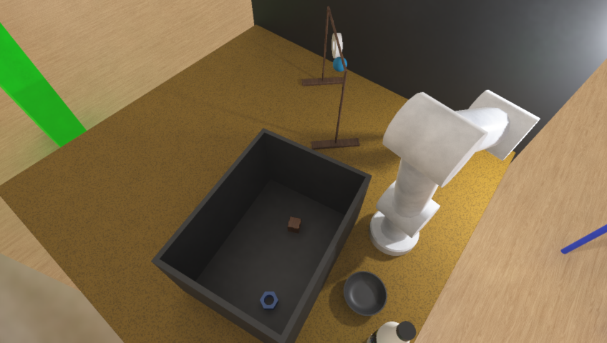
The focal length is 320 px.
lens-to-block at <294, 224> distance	88.1 centimeters
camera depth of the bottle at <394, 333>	58.3 centimeters
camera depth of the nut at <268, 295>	79.1 centimeters
